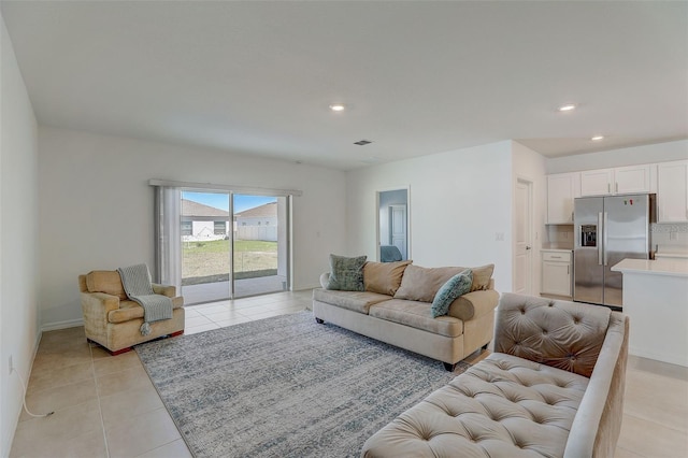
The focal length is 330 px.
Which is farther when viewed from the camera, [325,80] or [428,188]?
[428,188]

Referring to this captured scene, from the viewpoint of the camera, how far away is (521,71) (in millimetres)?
2699

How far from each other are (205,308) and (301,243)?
227 cm

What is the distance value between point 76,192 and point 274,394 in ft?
12.9

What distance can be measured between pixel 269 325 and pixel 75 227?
2.89 meters

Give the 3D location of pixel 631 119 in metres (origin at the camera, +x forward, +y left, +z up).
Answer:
(3.92, -3.46, 1.31)

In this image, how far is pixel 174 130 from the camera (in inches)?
171

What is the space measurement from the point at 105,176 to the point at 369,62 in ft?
13.4

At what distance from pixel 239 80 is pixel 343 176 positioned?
4829mm

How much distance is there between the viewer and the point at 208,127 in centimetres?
421

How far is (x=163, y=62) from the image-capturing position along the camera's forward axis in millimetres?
2547

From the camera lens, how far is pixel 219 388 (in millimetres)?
2650

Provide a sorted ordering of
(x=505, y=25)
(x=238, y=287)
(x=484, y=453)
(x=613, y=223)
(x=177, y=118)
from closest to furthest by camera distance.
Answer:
(x=484, y=453) < (x=505, y=25) < (x=177, y=118) < (x=613, y=223) < (x=238, y=287)

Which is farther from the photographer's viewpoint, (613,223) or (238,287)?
(238,287)

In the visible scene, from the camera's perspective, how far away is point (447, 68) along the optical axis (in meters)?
2.64

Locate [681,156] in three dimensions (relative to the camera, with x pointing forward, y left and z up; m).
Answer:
(4.88, -5.06, 1.09)

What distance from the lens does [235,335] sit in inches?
152

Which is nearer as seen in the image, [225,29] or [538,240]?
[225,29]

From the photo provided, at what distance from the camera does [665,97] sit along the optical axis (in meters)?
3.23

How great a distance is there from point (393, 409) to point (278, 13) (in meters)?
2.72

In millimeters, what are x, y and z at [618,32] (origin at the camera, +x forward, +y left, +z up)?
(2154, -1820, 1300)

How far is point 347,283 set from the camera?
14.1 ft

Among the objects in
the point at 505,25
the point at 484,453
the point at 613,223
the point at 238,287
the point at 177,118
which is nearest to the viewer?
the point at 484,453
